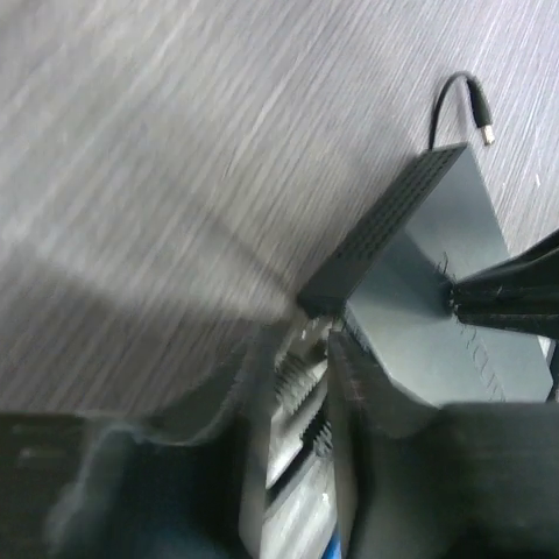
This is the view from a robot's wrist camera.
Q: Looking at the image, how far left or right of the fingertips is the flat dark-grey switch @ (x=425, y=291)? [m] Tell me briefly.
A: Roughly 0.048 m to the right.
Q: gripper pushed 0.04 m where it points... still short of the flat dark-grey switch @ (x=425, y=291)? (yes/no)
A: No.
